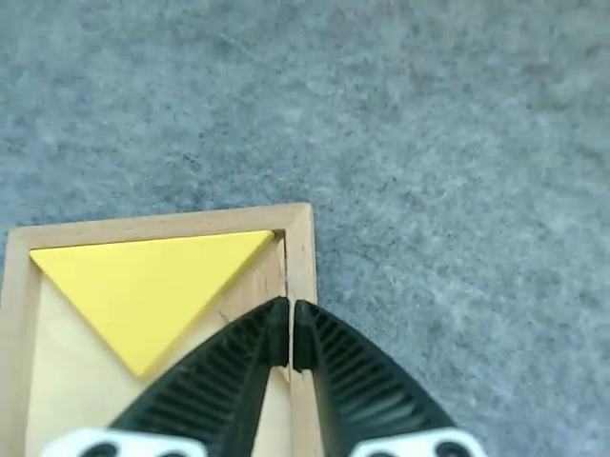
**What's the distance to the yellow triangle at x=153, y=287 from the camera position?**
about 15.4 cm

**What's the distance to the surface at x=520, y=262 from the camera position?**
about 14.7 cm

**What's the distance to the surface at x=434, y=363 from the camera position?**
about 14.4 cm

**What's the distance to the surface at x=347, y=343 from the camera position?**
about 10.4 cm

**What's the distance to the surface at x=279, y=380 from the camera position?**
about 14.7 cm

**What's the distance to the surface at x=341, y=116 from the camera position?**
about 16.9 cm

